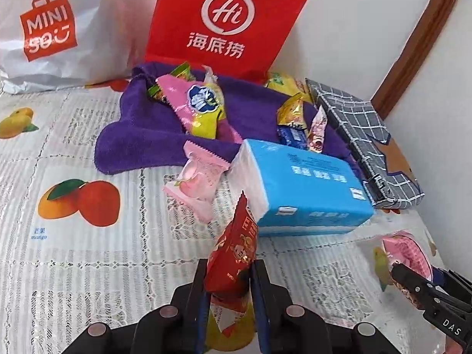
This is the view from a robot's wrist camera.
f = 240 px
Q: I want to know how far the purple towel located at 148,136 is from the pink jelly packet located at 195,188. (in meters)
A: Somewhere around 0.072 metres.
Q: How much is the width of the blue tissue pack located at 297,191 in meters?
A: 0.092 metres
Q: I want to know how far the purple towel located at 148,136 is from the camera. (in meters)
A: Around 0.216 metres.
